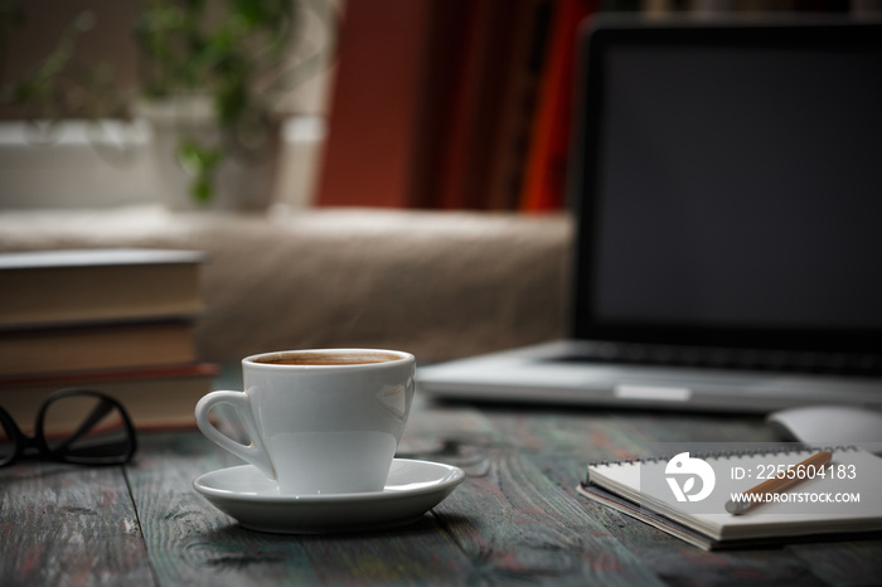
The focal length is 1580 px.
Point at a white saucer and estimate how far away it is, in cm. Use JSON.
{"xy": [329, 509], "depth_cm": 74.8}
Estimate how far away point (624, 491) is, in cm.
80.6
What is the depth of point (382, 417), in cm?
78.3
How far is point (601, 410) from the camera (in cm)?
117.2
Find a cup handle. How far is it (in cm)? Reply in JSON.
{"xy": [228, 442], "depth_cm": 79.9}
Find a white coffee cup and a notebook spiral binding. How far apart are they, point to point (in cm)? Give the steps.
White coffee cup: pixel (319, 417), depth ≈ 77.0 cm
Notebook spiral binding: pixel (732, 455), depth ≈ 84.1 cm
Difference across the image ≈ 21.7 cm
Depth difference = 84.1 − 77.0 = 7.1 cm
Distance = √(difference across the image² + depth difference²) = √(21.7² + 7.1²) = 22.8 cm
